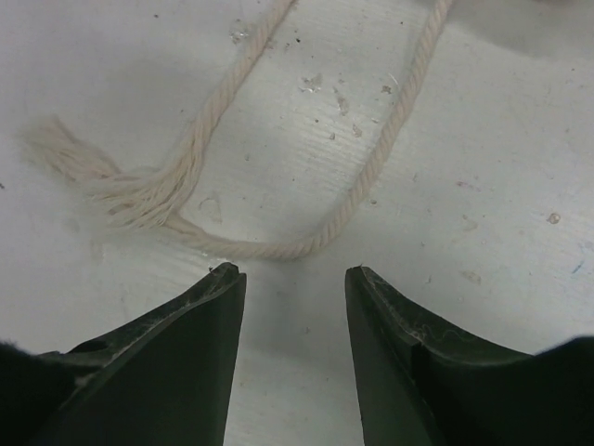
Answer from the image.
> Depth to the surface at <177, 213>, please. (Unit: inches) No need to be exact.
The depth is 7 in.
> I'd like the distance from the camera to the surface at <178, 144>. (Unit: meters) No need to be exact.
Depth: 0.19 m.
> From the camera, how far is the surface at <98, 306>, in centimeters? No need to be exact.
Estimated at 19 cm.
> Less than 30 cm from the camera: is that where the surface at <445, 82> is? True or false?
True
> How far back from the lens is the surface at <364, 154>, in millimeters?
The surface at <364, 154> sits about 181 mm away.
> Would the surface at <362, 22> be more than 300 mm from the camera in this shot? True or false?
False
